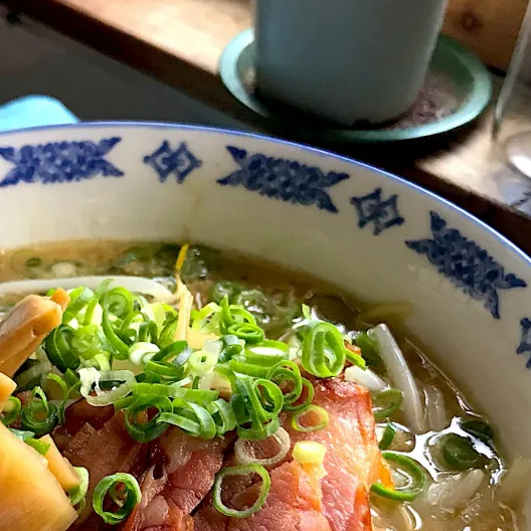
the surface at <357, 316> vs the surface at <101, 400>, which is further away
surface at <357, 316>
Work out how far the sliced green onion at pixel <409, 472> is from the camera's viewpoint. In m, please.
0.333
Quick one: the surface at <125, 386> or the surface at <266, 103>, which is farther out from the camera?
surface at <266, 103>
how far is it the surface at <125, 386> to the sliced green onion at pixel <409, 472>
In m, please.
0.073
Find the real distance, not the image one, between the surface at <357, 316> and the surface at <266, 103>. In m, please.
0.081
